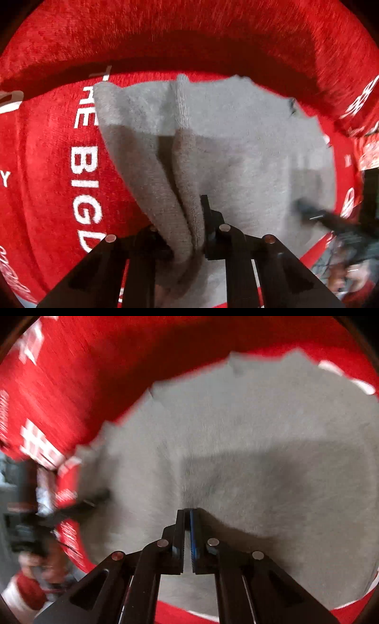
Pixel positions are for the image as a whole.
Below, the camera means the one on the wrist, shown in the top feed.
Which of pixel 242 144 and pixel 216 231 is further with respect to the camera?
pixel 242 144

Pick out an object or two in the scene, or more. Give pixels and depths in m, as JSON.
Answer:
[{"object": "grey knit garment", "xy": [249, 147], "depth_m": 0.149}]

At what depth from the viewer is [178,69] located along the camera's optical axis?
154 mm

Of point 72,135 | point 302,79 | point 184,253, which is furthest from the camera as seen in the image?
point 302,79

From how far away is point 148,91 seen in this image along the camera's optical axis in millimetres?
131

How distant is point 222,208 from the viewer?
131 millimetres

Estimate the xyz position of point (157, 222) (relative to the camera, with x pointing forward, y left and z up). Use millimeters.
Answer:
(82, 20, -38)

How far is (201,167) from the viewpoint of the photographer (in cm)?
13.7

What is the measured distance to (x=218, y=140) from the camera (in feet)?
0.471

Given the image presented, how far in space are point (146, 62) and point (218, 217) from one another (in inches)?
6.77

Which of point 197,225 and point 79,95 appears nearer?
point 197,225

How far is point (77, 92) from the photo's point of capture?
0.379 feet

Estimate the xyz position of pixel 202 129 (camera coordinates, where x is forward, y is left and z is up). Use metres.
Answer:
(0.141, -0.013, 0.031)

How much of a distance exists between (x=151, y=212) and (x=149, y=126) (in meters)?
0.073

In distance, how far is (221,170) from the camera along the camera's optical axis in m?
0.138

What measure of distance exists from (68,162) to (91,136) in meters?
0.037

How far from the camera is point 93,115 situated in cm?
12.1

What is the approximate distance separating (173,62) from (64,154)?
0.509 ft
